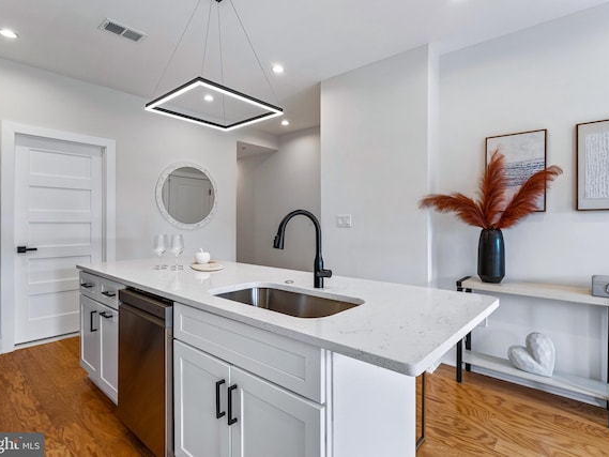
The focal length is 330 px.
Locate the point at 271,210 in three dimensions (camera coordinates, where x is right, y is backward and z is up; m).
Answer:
(-0.58, -5.72, 0.32)

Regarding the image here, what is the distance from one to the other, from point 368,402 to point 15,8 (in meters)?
3.30

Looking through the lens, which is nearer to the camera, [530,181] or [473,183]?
[530,181]

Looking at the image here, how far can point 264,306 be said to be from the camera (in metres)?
1.75

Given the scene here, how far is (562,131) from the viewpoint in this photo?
2.30 meters

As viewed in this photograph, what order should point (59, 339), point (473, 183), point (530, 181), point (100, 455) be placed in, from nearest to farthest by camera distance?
point (100, 455) < point (530, 181) < point (473, 183) < point (59, 339)

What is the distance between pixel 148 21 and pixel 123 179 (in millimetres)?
1889

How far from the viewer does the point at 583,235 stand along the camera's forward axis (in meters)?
2.22

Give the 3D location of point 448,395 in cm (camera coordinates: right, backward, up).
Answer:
(103, -229, -119)

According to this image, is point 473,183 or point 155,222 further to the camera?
point 155,222

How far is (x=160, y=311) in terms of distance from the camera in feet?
4.91

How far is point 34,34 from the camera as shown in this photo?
8.65 feet

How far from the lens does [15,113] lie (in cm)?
310

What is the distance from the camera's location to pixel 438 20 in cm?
239

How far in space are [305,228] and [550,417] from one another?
3679 millimetres

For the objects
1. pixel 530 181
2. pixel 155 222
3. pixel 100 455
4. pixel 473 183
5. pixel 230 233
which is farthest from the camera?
pixel 230 233

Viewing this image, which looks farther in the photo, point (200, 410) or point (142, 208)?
point (142, 208)

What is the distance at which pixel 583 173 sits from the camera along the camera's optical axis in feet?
7.25

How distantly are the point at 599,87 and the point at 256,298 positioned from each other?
2.66 meters

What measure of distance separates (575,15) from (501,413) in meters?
2.77

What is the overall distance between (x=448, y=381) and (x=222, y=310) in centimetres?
213

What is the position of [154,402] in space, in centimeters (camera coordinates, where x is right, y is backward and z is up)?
(-70, -155, -82)

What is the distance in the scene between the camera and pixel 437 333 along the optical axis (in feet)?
3.11
